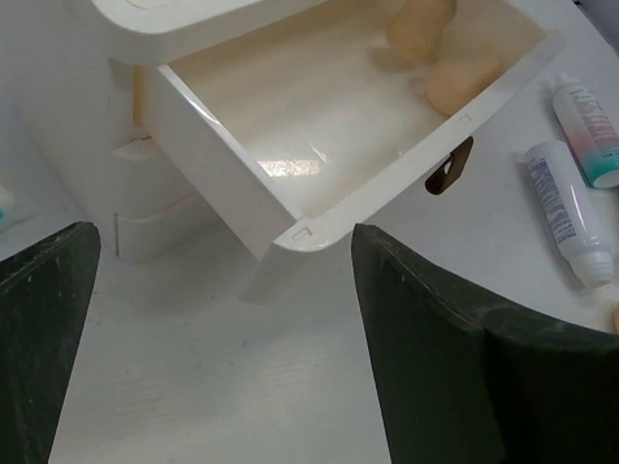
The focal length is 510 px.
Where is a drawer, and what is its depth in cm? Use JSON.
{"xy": [295, 124], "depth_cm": 32.8}
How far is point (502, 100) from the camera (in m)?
0.29
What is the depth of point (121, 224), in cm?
38.3
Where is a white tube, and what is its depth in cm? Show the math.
Pixel: (584, 244)
Edges: (540, 145), (602, 285)
Size in pixels = √((602 − 540)² + (285 − 145)²) = 153 px
Real size ≈ 15.5 cm
Distance from the camera = focal length × real size / size in pixels = 510 × 15.5 / 153 = 51.7 cm
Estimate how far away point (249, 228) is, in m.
0.25
